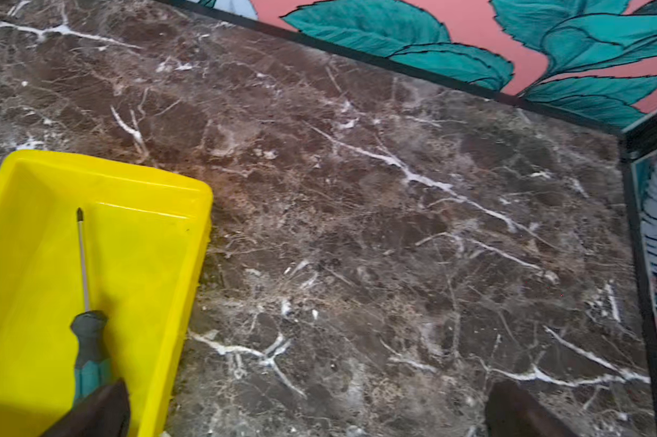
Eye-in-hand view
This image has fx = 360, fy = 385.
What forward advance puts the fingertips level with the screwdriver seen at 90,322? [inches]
6.7 in in the pointing direction.
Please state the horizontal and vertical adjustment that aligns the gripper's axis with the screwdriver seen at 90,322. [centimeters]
It's 18.9 cm left and 14.9 cm down.
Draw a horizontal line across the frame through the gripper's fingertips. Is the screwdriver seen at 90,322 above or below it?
The screwdriver seen at 90,322 appears above the gripper's fingertips in the frame.
